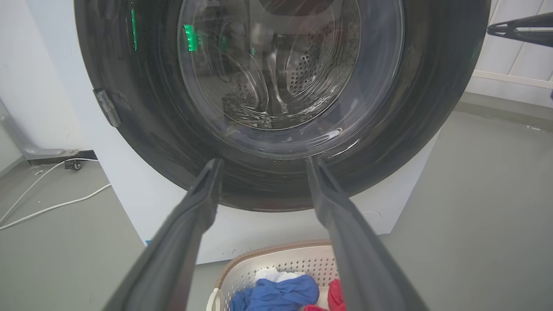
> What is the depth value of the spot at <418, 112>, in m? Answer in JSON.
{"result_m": 0.316}
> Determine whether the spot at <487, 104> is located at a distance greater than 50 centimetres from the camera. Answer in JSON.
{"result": true}
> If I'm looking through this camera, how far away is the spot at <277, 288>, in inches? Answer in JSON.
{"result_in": 15.5}
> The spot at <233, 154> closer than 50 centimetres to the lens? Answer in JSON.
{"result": true}
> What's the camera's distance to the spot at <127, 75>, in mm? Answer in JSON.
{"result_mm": 241}
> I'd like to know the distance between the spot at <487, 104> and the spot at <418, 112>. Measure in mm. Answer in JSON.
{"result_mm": 1561}
